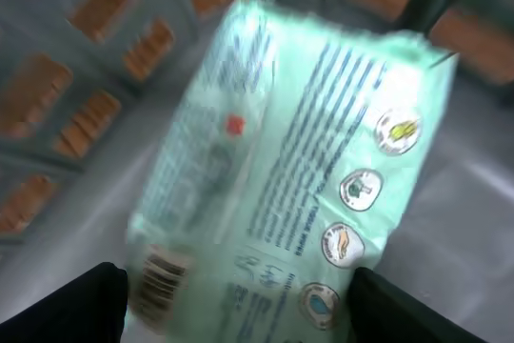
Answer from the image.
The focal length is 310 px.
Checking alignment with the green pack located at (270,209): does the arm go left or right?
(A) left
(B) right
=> B
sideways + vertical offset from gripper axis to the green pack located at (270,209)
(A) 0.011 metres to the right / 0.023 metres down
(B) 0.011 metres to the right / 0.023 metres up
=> B
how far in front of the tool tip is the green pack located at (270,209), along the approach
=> 0.006 metres
